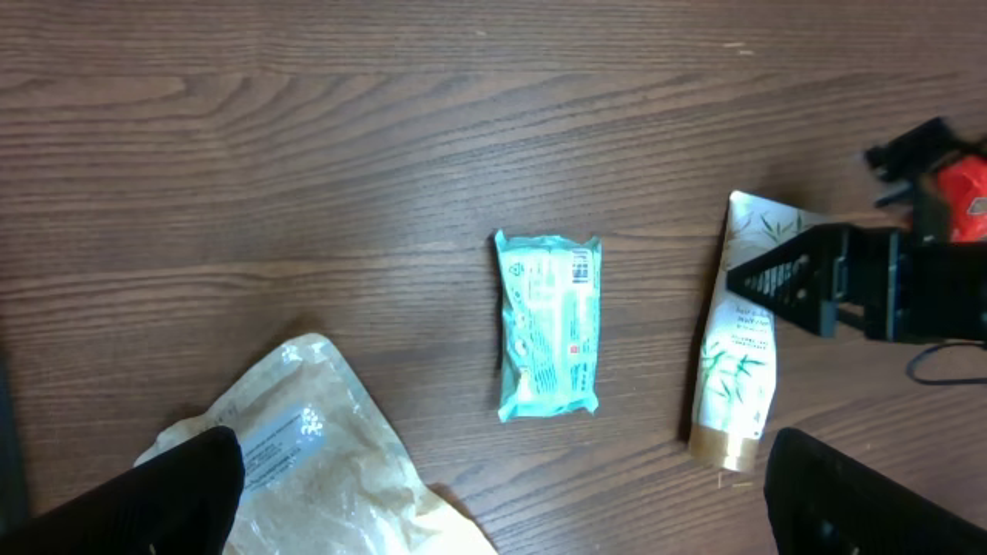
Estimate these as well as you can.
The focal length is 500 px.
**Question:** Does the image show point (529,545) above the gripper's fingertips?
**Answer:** No.

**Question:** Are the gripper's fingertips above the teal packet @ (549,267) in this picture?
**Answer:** No.

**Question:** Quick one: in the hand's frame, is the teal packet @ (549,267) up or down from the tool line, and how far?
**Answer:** 2.9 inches down.

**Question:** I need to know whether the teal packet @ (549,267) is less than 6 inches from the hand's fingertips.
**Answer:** No.

